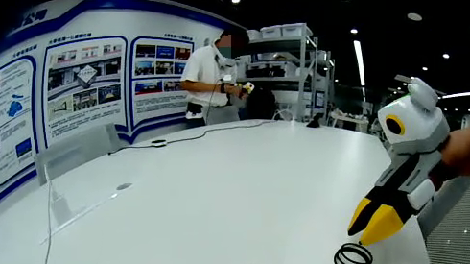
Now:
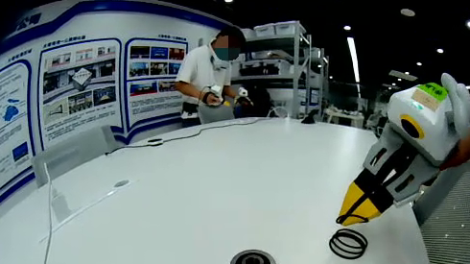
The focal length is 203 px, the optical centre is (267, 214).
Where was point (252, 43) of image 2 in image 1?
[258, 45]
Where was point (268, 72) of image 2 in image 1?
[273, 74]
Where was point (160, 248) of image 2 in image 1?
[162, 258]
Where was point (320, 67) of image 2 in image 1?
[326, 70]
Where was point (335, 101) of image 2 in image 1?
[340, 104]
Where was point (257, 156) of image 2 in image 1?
[262, 161]
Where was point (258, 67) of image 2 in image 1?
[264, 69]
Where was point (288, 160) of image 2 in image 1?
[293, 167]
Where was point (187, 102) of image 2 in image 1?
[192, 102]
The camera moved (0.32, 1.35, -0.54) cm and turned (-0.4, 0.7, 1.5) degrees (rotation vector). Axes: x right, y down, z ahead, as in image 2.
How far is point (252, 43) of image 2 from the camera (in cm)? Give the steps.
In image 1: (258, 45)
Lens distortion: too large to triangulate
Estimated depth ≈ 192.3 cm
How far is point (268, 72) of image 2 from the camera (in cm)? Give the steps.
In image 1: (273, 74)
Lens distortion: too large to triangulate
Estimated depth ≈ 202.9 cm
